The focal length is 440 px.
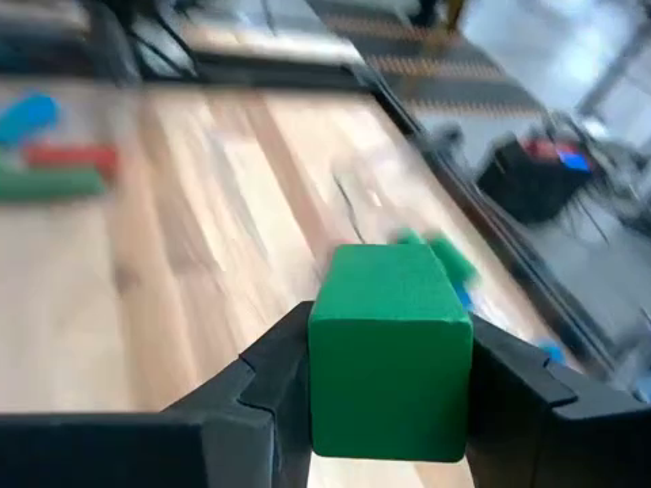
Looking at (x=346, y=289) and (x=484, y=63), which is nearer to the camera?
(x=346, y=289)

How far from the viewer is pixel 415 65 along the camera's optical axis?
127.79 inches

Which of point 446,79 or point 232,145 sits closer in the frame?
point 232,145

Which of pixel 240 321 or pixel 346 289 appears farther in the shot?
pixel 240 321

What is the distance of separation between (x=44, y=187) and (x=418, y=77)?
3097mm

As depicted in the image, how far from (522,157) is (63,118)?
1.808 meters

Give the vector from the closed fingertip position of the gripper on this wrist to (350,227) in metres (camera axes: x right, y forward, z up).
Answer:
(0.013, 0.366, 0.037)

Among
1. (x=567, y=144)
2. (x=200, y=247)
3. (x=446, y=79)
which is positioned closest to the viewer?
(x=200, y=247)

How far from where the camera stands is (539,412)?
0.061 m

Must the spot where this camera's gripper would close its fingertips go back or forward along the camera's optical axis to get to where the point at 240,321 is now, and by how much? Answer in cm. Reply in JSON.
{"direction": "forward", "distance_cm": 25.1}

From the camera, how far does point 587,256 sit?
2.292m

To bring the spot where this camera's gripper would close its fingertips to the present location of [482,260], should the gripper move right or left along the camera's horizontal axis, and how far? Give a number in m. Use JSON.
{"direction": "right", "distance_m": 0.167}

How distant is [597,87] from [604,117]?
0.267 m

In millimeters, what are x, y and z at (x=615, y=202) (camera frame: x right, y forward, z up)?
(1901, 2793, 272)

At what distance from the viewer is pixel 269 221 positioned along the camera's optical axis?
0.446m

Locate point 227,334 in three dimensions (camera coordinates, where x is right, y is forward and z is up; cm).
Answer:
(-7.7, 34.9, -7.1)

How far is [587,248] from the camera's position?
92.20 inches

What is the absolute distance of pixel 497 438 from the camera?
0.075 m

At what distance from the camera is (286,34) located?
29.39 inches

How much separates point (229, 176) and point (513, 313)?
1.097 ft

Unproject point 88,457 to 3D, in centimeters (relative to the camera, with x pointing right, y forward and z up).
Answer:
(-2.0, 3.7, -1.8)

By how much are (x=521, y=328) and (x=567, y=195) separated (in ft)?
6.384

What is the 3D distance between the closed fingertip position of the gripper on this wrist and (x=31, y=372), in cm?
28.2

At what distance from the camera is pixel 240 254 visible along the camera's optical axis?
407 mm

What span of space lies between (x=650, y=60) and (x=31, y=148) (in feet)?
13.310

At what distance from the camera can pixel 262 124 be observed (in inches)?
22.03

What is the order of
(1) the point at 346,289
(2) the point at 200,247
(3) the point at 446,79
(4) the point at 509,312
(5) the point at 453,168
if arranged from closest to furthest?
(1) the point at 346,289 < (2) the point at 200,247 < (4) the point at 509,312 < (5) the point at 453,168 < (3) the point at 446,79
